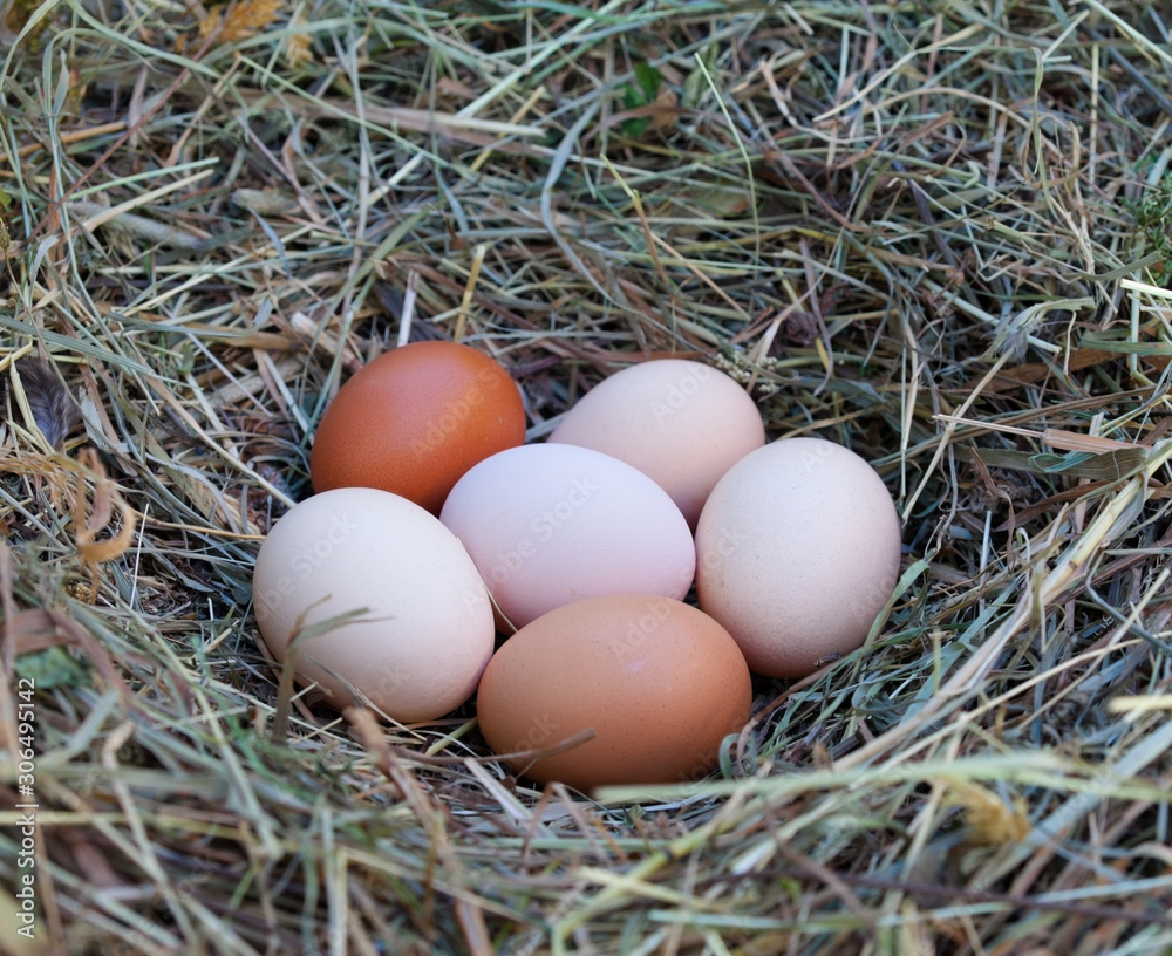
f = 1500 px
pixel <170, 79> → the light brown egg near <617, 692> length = 8.4 in.
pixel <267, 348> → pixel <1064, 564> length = 8.1 in.
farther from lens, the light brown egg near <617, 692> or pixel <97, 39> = Pixel <97, 39>.
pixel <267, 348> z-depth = 15.4 in.
